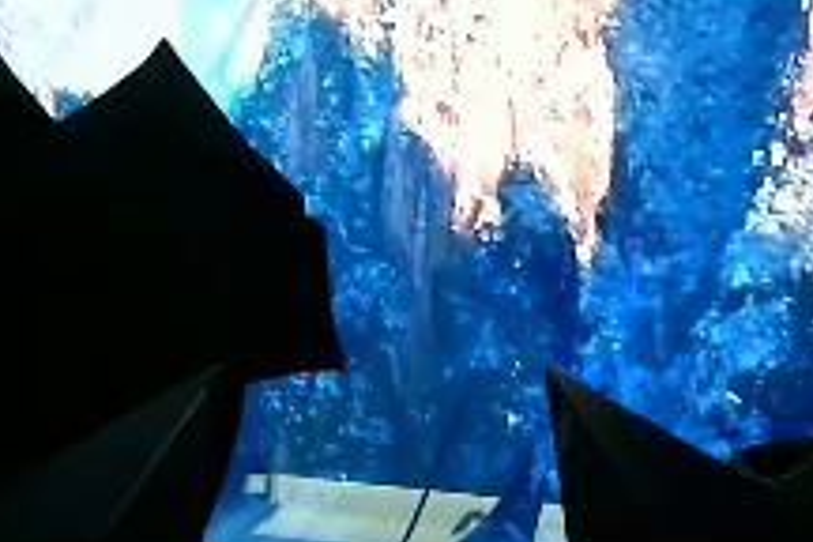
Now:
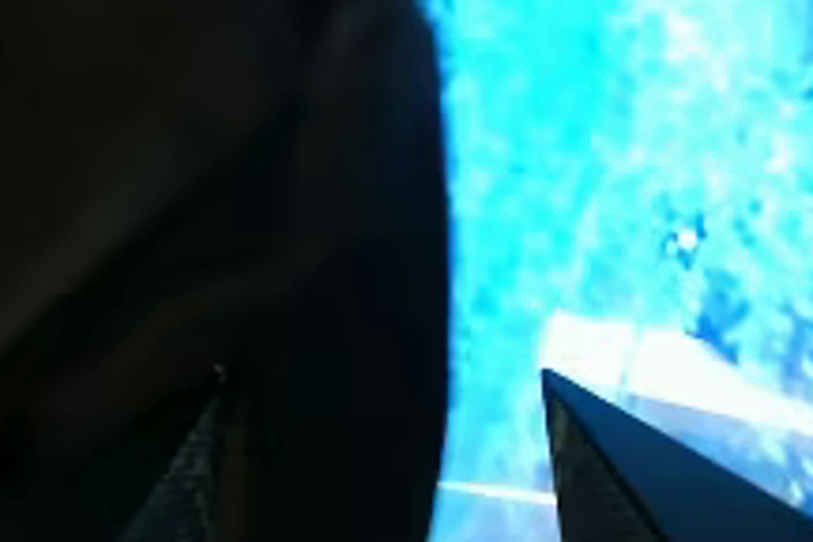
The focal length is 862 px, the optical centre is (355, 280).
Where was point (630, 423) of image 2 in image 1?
on the gripper
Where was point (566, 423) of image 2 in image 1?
on the gripper
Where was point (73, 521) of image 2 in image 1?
on the gripper
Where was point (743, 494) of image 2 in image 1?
on the gripper
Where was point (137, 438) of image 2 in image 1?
on the gripper
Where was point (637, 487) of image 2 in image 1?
on the gripper
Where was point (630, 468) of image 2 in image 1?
on the gripper
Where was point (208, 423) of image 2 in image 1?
on the gripper
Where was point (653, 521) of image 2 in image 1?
on the gripper
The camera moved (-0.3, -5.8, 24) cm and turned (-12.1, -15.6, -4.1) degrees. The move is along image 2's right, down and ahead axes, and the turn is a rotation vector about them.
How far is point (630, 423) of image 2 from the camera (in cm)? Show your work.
Same point in image 1: it moves with the camera, so can't triangulate
Depth by eye ≈ 14.0 cm
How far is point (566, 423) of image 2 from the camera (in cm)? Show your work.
Same point in image 1: it moves with the camera, so can't triangulate
Depth by eye ≈ 15.0 cm
